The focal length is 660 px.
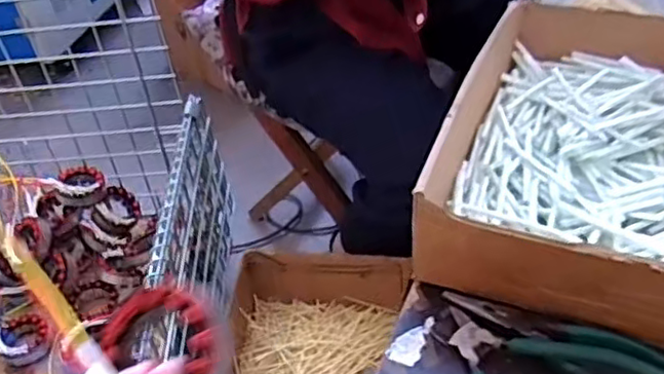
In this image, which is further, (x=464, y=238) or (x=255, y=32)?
(x=255, y=32)

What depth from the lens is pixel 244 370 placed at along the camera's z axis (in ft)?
2.85

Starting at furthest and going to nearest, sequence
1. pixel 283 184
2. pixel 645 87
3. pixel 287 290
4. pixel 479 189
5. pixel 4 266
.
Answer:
pixel 283 184
pixel 4 266
pixel 287 290
pixel 645 87
pixel 479 189

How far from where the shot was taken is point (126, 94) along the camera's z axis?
1090 mm

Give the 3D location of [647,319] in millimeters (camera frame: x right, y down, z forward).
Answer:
(213, 90, 451)

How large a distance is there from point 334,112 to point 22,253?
56.3cm

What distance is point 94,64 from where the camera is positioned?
1.07 meters

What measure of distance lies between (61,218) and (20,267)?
0.396 feet

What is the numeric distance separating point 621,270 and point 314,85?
0.65m

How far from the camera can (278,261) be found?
920mm

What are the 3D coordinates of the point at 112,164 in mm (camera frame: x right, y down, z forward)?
(-392, -39, 1170)

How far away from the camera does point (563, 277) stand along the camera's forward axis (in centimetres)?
45.5

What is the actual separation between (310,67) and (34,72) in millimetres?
454

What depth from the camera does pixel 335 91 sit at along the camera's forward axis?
99.9 cm

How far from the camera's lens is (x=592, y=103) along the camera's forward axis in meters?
0.61

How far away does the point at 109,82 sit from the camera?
3.561 feet

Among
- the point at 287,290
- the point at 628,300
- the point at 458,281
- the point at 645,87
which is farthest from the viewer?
the point at 287,290

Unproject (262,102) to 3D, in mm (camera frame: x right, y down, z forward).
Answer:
(-114, -136, 1082)

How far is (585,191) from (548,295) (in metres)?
0.13

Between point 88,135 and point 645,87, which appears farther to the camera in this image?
point 88,135

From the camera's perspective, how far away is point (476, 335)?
1.514ft

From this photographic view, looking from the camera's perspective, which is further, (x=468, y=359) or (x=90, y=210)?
(x=90, y=210)

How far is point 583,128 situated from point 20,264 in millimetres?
894
